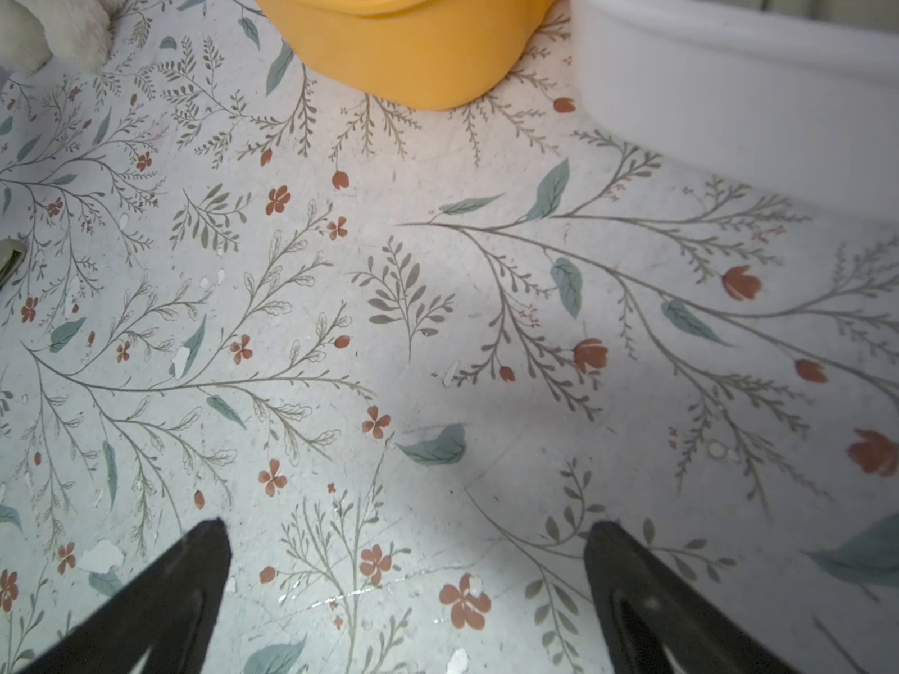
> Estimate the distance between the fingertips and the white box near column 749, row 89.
14.0 cm
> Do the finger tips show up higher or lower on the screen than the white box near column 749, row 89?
lower
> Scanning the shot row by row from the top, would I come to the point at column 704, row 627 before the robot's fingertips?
no
